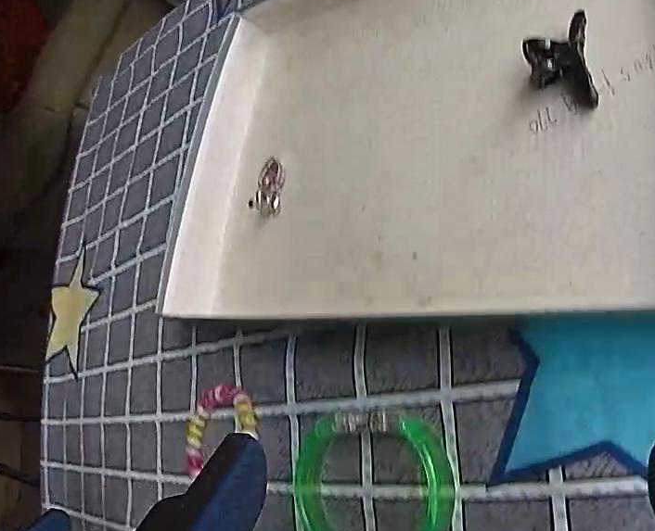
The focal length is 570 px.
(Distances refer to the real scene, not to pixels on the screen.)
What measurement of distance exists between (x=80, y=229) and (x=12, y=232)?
1.266 meters

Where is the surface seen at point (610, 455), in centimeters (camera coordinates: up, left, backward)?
(-6.6, -9.5, -17.1)

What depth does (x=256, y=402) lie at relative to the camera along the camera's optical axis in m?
0.293

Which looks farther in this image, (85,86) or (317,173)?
(85,86)

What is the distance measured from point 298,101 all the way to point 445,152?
0.398ft

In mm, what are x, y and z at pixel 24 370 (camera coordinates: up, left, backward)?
(-280, 891, -1467)

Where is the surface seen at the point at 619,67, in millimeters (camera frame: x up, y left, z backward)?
(84, -115, -201)

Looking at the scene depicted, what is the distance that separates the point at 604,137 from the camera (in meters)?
0.198

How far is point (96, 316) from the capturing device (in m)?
0.456

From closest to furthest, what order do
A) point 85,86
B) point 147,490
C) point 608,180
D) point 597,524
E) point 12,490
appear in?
1. point 597,524
2. point 608,180
3. point 147,490
4. point 85,86
5. point 12,490

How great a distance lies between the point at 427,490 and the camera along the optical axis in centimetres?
19.8

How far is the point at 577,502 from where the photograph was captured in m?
0.174

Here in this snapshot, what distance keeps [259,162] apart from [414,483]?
209 millimetres

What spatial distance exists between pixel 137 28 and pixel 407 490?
1394 millimetres

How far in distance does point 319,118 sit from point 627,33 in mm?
171

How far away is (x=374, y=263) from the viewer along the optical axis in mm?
260

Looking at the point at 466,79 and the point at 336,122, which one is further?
the point at 336,122

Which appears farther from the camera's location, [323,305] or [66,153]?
[66,153]

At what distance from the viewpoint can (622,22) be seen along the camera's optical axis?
20.5cm

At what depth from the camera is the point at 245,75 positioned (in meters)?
0.369

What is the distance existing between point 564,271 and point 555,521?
93 millimetres

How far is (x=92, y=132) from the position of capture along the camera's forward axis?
1.911 ft

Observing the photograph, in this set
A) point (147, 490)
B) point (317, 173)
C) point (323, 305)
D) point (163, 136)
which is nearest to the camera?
point (323, 305)
